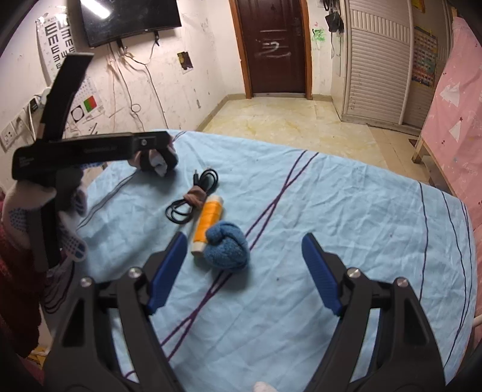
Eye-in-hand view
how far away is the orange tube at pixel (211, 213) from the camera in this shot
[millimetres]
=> The camera is 159 mm from the orange tube at pixel (211, 213).
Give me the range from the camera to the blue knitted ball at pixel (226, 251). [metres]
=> It's 0.120 m away.
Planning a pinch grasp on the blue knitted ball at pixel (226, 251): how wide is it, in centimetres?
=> Just about 3.0 cm.
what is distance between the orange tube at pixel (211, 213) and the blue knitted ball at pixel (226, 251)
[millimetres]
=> roughly 47 mm
